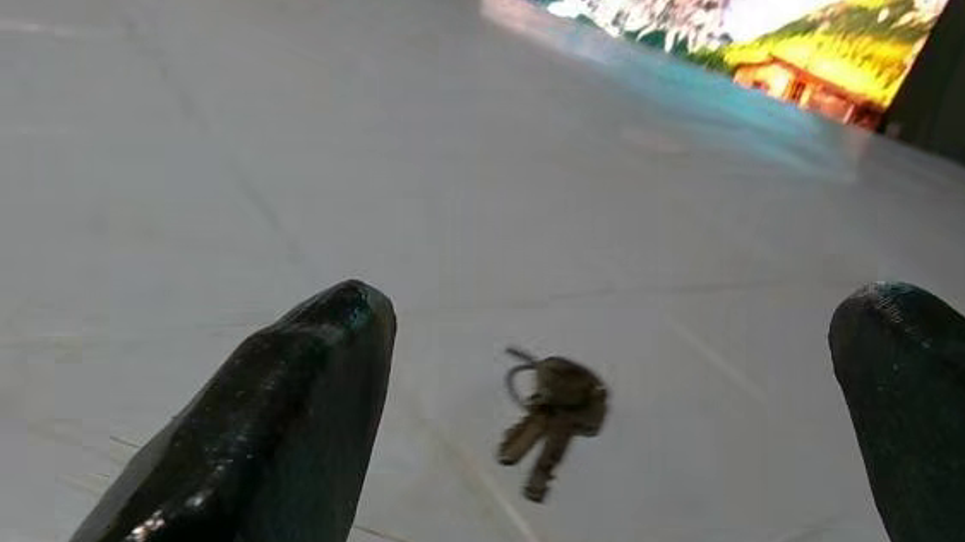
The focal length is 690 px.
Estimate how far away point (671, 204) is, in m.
0.372
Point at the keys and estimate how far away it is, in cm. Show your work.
Position in the image: (551, 409)
Opposite edges: (514, 424), (599, 431)
Size in the image = sqrt((599 - 514)**2 + (431 - 424)**2) = 85 px
Real size ~ 2.4 cm
Distance from the camera = focal length * real size / size in the image = 690 * 2.4 / 85 = 19.5 cm
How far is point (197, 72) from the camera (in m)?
0.325
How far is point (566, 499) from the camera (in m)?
0.170
